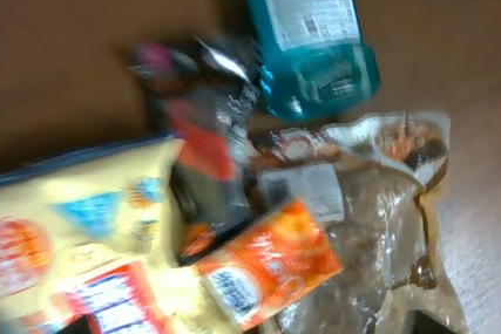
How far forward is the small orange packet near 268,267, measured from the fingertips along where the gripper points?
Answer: ~11.3 cm.
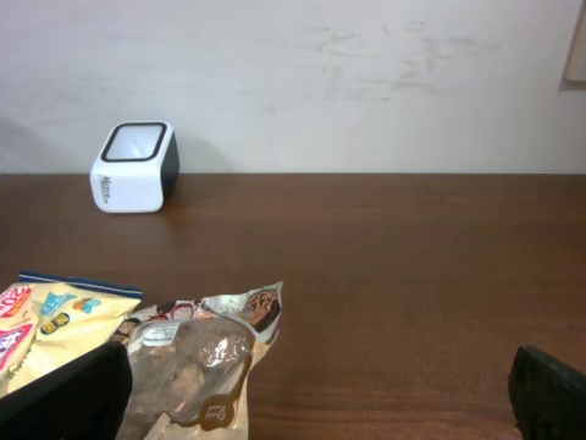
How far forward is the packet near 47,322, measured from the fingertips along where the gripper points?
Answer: ~16.3 cm.
